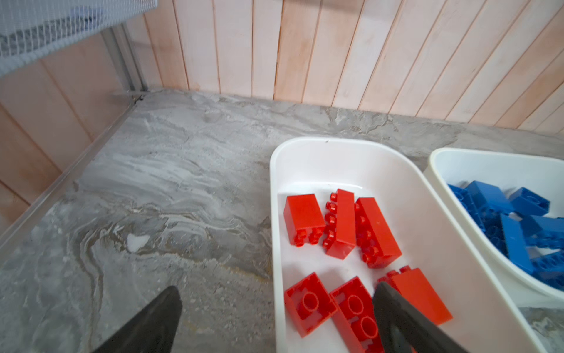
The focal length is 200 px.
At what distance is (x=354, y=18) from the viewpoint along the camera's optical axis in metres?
0.357

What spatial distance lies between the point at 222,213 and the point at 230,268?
0.198ft

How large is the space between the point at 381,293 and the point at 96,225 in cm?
25.9

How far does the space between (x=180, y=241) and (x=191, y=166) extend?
0.103m

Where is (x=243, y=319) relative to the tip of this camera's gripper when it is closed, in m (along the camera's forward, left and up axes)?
(0.069, 0.026, -0.055)

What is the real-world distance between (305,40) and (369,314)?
1.364 ft

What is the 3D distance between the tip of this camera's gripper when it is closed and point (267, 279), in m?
0.097

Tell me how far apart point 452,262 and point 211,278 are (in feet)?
0.686

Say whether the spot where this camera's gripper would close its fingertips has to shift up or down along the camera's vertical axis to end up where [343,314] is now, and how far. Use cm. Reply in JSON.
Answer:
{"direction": "down", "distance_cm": 4.6}

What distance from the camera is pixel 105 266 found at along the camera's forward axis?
18.0cm

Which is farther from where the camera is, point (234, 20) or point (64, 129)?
point (234, 20)

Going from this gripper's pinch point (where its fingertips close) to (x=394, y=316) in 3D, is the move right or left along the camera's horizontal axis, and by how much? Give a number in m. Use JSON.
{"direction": "right", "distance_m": 0.047}

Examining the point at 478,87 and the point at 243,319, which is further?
the point at 478,87

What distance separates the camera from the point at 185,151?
0.939ft

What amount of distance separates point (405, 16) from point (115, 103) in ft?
1.784

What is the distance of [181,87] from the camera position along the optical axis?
0.434 metres

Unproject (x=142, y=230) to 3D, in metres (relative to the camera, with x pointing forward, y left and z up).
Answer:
(0.204, 0.138, -0.046)

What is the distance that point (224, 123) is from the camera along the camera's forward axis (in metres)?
0.342

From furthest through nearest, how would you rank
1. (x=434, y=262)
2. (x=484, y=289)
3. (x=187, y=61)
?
(x=187, y=61) > (x=434, y=262) > (x=484, y=289)

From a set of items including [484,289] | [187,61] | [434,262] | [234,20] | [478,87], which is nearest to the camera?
[484,289]

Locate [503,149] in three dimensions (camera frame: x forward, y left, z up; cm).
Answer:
(39.4, -45.5, 6.2)

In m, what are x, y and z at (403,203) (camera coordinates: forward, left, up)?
(0.219, -0.142, -0.022)

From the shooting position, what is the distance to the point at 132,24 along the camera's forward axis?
0.357m

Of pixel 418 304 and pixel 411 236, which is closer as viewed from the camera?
pixel 418 304

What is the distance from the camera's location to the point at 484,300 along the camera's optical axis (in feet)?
0.470

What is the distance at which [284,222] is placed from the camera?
0.221m

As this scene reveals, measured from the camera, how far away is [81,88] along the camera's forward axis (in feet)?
0.970
